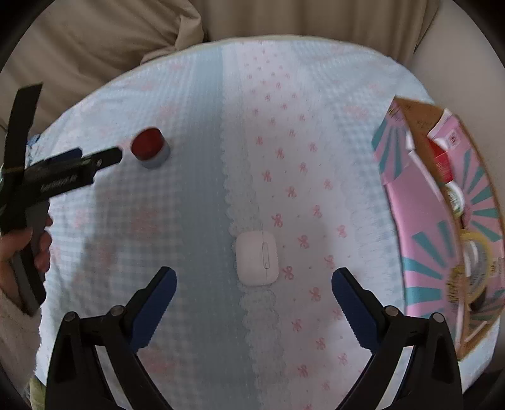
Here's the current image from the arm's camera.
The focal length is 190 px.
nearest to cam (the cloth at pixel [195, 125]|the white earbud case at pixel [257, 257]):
The white earbud case
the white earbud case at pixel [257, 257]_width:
4.5 cm
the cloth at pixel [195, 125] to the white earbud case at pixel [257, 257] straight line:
23.1 cm
